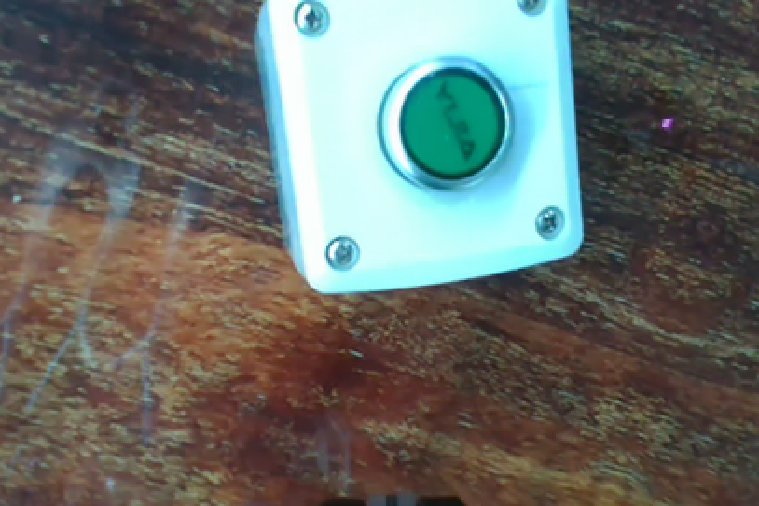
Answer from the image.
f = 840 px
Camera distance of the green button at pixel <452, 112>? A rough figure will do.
18 cm.

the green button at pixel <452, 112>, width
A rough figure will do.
2 cm.

